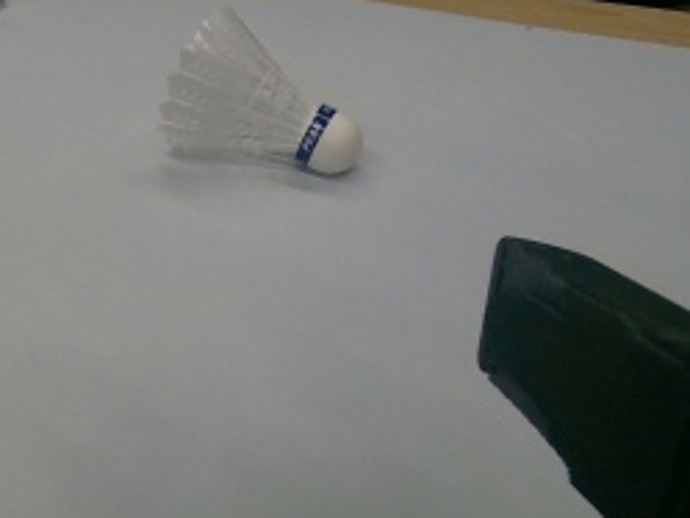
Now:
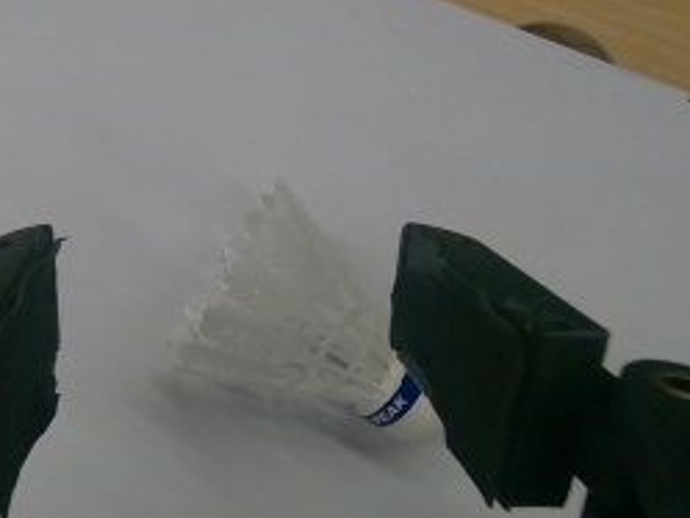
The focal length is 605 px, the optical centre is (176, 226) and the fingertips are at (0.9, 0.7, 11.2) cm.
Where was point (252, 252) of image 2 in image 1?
[201, 46]
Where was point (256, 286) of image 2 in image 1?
[204, 63]
